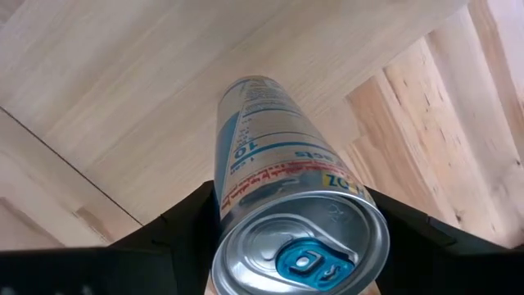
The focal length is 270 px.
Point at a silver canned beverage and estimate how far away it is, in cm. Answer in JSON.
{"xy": [304, 246], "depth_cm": 7.3}
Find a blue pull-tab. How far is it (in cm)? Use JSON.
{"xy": [312, 265], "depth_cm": 7.7}
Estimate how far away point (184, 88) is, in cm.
20.9
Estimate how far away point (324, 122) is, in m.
0.271
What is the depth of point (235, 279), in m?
0.079
